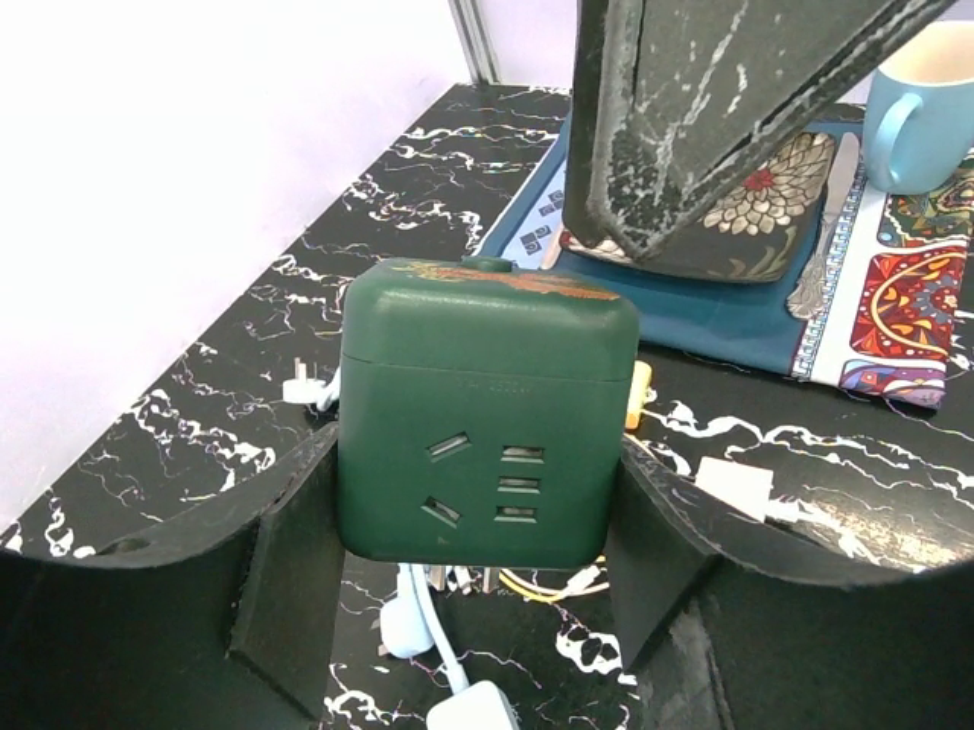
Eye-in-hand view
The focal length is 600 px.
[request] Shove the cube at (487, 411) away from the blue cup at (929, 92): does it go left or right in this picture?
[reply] left
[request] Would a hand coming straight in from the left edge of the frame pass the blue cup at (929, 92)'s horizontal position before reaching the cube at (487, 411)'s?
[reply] no
